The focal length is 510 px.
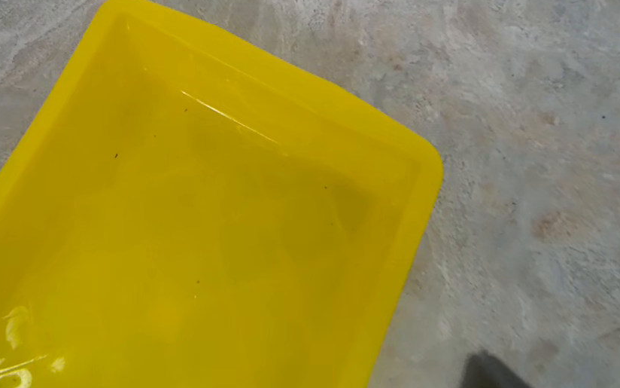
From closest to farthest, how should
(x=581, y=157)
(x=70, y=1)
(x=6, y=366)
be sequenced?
(x=6, y=366) < (x=70, y=1) < (x=581, y=157)

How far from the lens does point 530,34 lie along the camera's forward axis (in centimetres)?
34.2

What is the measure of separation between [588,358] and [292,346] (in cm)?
15.4

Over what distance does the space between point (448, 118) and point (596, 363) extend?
137mm

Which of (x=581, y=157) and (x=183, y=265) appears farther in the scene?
(x=581, y=157)

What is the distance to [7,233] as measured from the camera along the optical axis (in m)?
0.23

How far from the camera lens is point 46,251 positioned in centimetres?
27.3

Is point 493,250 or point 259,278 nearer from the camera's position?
point 259,278

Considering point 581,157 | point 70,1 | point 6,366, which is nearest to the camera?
point 6,366

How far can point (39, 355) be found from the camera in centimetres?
26.6

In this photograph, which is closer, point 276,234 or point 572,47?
point 276,234

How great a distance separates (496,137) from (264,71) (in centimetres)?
16.1

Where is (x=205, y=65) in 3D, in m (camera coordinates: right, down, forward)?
(-0.054, -0.061, 0.246)

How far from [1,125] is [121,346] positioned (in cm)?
14.4

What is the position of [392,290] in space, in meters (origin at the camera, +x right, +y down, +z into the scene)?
(0.031, 0.035, 0.226)

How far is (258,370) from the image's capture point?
281 millimetres

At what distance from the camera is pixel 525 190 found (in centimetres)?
32.3

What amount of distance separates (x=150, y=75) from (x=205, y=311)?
13.1 cm

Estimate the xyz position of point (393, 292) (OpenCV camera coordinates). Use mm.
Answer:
(31, 35, 226)

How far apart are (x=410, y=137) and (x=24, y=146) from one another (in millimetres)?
175

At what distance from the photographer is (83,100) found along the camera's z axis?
0.23 metres

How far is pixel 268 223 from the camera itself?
0.29 meters

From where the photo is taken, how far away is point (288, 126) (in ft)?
0.89
